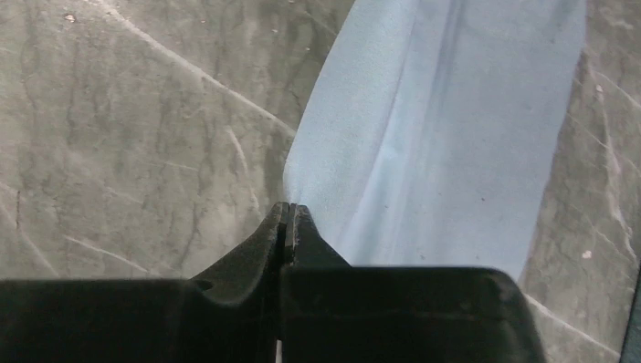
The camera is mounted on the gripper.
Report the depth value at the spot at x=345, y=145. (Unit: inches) Its depth is about 6.2 inches.
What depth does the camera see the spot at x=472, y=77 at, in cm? 16.9 centimetres or so.
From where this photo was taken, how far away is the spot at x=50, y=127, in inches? Approximately 5.3 inches.
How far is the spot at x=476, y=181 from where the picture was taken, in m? Maybe 0.176 metres.
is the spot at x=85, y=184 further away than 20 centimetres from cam No
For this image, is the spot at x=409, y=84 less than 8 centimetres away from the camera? No
